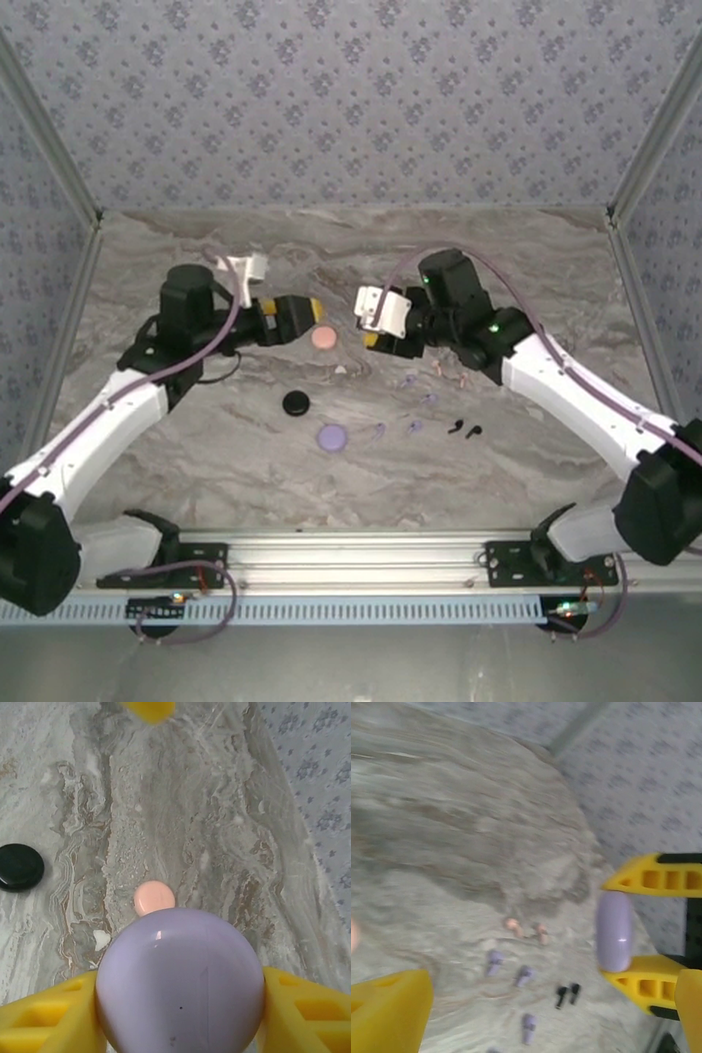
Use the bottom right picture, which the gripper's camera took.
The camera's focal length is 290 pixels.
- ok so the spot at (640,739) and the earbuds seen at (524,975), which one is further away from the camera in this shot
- the spot at (640,739)
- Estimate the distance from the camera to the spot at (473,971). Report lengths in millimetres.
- 351 mm
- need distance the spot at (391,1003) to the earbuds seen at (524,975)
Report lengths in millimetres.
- 339 mm
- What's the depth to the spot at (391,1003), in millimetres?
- 74 mm
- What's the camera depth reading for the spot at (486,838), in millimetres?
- 471 mm
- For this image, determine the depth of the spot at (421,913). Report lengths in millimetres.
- 343 mm
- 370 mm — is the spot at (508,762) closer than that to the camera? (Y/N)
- N
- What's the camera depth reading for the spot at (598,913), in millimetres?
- 162 mm
